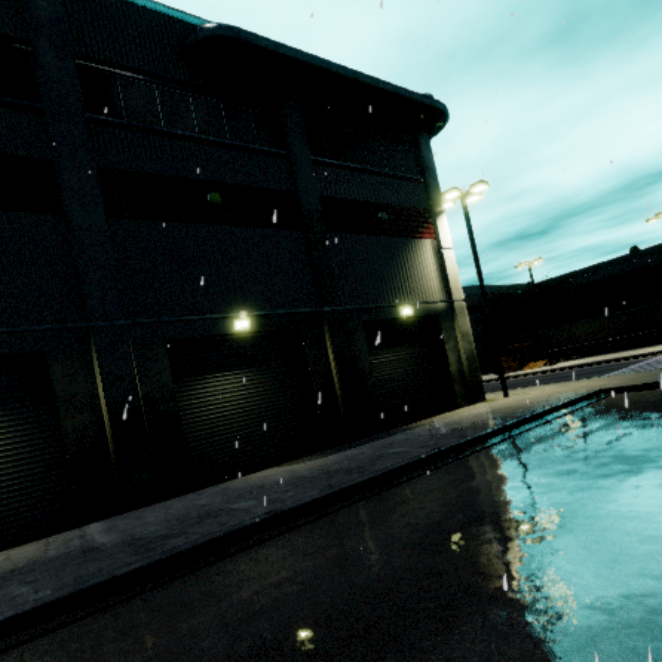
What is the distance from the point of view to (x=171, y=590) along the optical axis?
6135mm

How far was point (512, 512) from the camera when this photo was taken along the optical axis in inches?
267

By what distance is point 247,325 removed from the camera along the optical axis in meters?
15.1

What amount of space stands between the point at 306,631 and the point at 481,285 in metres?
20.7

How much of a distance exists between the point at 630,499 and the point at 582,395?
11.7m

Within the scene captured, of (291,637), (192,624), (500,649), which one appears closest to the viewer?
(500,649)

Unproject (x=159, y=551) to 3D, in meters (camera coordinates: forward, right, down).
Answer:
(7.24, -2.80, 3.60)

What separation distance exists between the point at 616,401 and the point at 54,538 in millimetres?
16853

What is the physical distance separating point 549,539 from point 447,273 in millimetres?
18206

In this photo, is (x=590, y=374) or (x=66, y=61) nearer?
(x=66, y=61)

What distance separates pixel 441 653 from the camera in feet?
12.0

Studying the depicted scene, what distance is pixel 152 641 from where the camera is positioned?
4695mm

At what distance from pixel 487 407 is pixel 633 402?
5.55 metres

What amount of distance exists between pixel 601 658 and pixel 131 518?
9978mm

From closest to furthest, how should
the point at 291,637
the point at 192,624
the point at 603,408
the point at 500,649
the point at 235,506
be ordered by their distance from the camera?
the point at 500,649
the point at 291,637
the point at 192,624
the point at 235,506
the point at 603,408

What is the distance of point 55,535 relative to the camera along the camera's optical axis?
1023 cm

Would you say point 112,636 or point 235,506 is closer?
point 112,636

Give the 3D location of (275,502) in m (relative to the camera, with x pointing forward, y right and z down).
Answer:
(9.26, -1.15, 3.51)

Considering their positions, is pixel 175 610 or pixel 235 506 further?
pixel 235 506

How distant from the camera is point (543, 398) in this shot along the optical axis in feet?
61.5

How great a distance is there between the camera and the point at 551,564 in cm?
490

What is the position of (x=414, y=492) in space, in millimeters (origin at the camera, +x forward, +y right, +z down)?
(9047, 1609, 3174)

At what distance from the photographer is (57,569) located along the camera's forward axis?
24.0 feet
